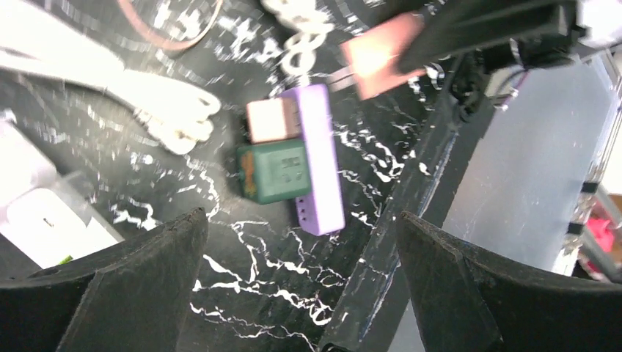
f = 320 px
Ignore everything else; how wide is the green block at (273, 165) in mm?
71 mm.
